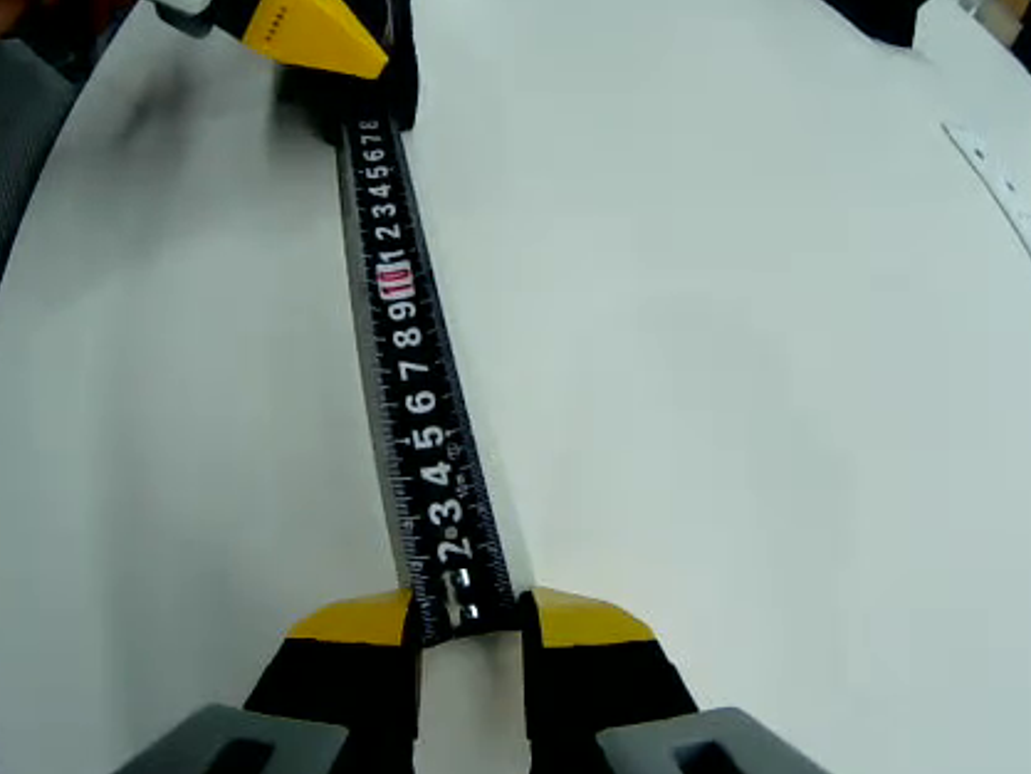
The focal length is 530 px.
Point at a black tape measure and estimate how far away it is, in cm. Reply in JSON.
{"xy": [431, 478], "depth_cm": 12.9}
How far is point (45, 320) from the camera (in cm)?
17.2
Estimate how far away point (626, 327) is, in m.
0.160
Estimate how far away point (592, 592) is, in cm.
12.4
